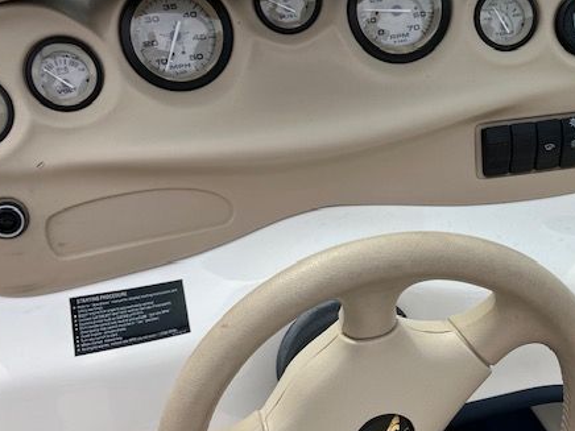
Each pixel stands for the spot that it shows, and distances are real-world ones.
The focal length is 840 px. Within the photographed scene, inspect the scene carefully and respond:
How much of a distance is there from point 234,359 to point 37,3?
0.52m

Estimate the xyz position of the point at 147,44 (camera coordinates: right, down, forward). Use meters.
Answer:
(-0.16, -0.20, 0.99)

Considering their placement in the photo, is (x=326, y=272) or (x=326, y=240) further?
(x=326, y=240)

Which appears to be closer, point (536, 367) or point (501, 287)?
point (501, 287)

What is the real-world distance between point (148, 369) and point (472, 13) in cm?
60

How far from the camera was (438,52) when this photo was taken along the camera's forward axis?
1.07 meters

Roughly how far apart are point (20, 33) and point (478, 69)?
1.84 feet

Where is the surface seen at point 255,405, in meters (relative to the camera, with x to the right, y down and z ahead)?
(-0.04, 0.23, 1.03)

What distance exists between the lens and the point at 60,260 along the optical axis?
1.02 metres

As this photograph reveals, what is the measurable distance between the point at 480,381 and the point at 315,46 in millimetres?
463

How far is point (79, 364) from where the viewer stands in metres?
0.97

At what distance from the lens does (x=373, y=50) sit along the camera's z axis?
1054 millimetres

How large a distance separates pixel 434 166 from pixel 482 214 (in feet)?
0.32

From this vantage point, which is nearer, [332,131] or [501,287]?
[501,287]

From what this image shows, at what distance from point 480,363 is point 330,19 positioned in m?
0.48

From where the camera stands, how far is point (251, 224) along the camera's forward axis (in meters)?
1.08

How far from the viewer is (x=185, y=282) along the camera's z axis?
1048mm

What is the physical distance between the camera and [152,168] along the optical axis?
101cm

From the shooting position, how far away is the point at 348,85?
1052mm

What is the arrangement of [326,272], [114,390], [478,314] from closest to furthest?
[326,272], [478,314], [114,390]

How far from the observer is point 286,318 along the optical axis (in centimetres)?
65

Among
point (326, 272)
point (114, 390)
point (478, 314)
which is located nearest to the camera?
point (326, 272)

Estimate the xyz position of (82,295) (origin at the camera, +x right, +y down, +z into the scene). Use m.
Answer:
(-0.25, 0.10, 1.03)
